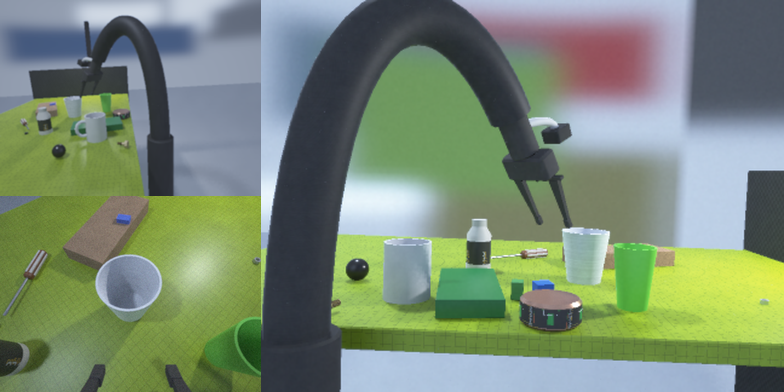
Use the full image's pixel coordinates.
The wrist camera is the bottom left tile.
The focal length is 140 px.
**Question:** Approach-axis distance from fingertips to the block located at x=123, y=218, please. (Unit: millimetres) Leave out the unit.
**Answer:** 227

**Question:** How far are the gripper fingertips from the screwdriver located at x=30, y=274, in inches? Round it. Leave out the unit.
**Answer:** 12

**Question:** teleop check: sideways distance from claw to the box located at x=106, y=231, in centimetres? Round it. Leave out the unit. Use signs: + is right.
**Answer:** -6

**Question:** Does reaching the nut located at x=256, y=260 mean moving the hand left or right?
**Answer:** right

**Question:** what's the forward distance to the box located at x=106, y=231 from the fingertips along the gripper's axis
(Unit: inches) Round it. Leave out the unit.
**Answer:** 9

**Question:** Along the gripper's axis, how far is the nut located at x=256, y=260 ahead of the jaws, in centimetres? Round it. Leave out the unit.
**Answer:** 21

